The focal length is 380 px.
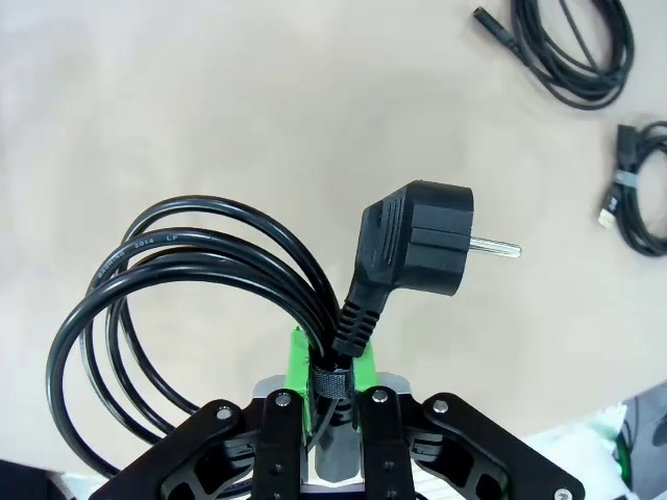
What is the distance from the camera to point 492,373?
294 millimetres

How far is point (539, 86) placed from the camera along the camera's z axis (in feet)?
0.76

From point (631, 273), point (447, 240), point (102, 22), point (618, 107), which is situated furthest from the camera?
point (631, 273)

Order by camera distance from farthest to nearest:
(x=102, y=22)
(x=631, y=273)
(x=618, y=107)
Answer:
(x=631, y=273)
(x=618, y=107)
(x=102, y=22)

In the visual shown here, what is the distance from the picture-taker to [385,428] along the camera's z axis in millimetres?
93

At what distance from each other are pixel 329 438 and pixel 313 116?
19.4cm

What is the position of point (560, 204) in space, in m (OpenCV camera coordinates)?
(0.178, -0.041, 0.256)

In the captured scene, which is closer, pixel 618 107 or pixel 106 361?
pixel 618 107

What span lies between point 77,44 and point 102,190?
126mm

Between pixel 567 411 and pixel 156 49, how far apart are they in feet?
1.59

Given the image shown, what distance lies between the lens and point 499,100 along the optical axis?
0.24 metres

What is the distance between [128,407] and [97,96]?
0.27 meters

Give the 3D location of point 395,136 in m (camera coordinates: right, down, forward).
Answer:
(0.042, -0.081, 0.243)

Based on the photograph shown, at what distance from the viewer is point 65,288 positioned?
10.66 inches

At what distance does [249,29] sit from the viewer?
221 mm

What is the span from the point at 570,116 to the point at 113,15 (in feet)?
1.19

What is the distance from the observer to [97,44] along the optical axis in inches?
8.57

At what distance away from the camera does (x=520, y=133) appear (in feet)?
0.80

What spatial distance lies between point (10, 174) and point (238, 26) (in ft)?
0.78

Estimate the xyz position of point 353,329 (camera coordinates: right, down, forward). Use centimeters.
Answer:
(0.7, 2.4, 12.2)

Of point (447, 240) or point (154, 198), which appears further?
point (154, 198)

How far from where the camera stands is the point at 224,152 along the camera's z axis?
245mm

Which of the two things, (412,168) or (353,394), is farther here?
(412,168)
